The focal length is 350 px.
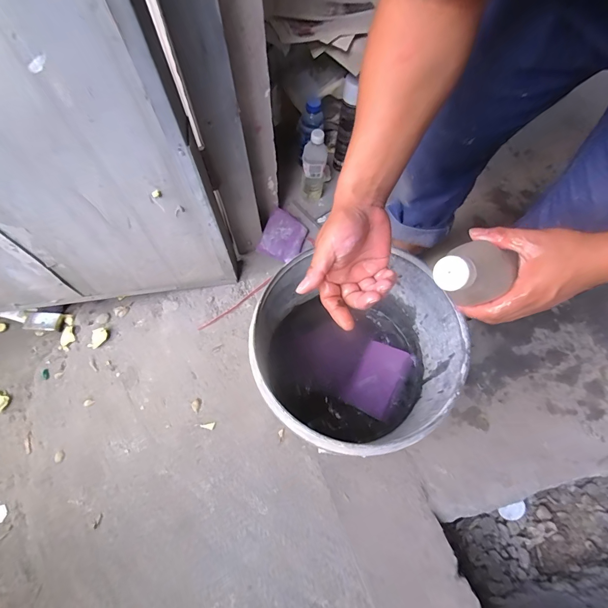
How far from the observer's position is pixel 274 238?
951 millimetres

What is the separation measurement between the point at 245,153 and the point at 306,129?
388 millimetres

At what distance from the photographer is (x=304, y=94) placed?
0.975 m

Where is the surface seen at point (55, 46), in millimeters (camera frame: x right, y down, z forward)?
(-289, -301, 405)

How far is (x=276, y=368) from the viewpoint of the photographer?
2.276 feet

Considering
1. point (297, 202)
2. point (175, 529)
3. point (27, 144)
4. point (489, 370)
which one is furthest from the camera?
point (297, 202)

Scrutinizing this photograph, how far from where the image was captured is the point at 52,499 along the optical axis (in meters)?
0.834

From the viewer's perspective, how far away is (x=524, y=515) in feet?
2.894

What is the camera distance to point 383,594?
65.6 centimetres

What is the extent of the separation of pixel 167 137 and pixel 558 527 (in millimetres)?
1223

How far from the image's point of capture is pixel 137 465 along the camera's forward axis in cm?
81.4

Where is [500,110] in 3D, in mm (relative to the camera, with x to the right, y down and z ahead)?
(256, -252, 453)

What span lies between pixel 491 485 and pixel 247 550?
53.1 centimetres

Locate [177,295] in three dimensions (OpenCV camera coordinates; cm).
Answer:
(-35.0, -2.5, 96.7)

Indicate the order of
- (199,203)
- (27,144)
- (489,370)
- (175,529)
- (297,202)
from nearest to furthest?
(27,144) → (199,203) → (175,529) → (489,370) → (297,202)

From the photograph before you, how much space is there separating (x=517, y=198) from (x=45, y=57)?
47.47 inches

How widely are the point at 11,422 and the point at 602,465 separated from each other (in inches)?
57.77

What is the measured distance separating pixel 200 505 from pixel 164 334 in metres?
0.425

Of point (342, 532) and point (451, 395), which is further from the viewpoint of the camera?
point (342, 532)

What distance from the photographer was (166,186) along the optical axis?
619 millimetres

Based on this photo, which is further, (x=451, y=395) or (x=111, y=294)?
(x=111, y=294)

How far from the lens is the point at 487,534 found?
0.868m

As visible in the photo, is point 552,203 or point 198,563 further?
point 198,563
